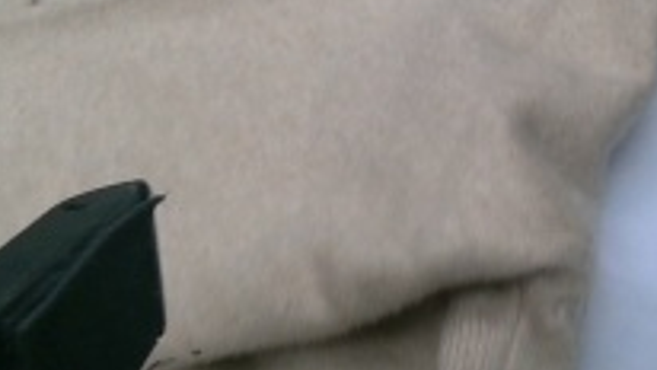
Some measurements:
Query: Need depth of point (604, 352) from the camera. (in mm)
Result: 147 millimeters
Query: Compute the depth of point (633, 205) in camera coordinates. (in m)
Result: 0.170 meters
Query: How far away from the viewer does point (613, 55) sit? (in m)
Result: 0.184 meters
